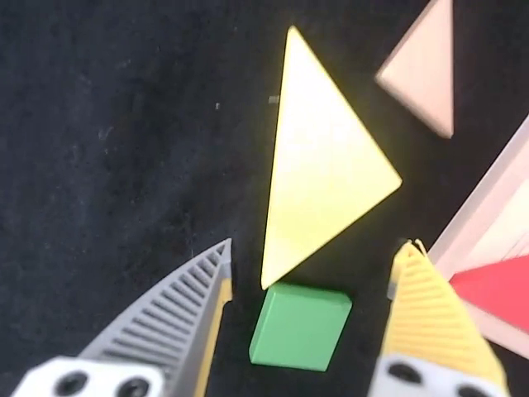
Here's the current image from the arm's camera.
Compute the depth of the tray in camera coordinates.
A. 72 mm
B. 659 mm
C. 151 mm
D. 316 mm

C

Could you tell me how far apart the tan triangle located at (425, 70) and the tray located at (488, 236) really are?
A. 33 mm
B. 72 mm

B

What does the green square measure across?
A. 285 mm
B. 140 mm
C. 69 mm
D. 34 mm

D

